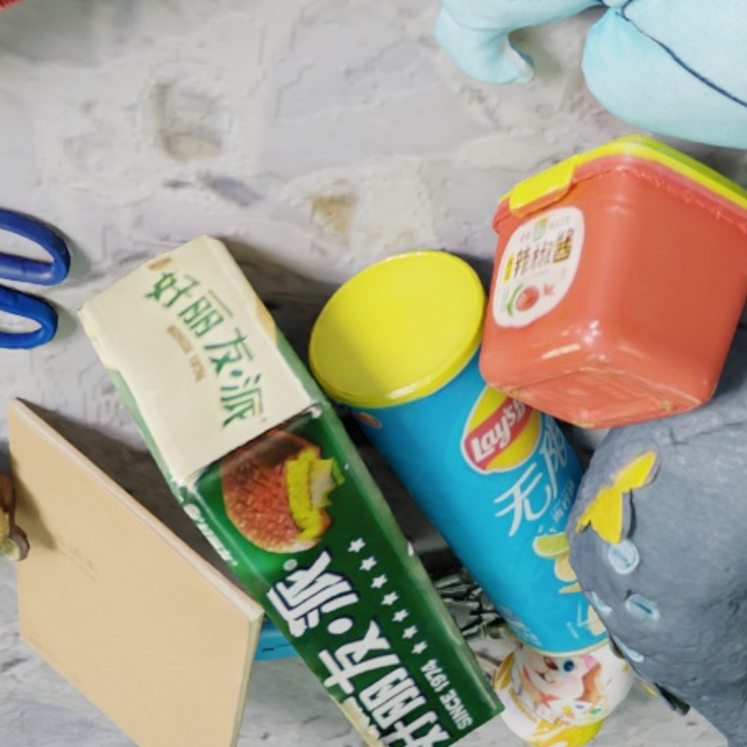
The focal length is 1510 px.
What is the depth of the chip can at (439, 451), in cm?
63.5
